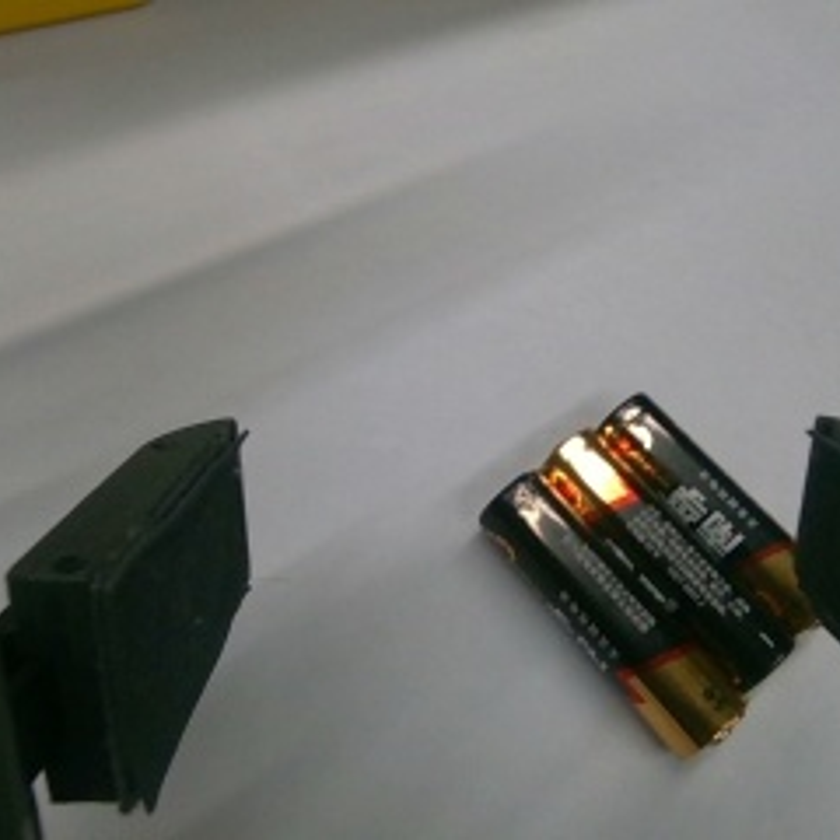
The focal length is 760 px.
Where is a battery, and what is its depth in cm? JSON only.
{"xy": [736, 533], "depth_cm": 13.2}
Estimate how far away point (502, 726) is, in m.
0.119
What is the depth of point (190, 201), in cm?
16.8
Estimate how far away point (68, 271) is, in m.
0.152
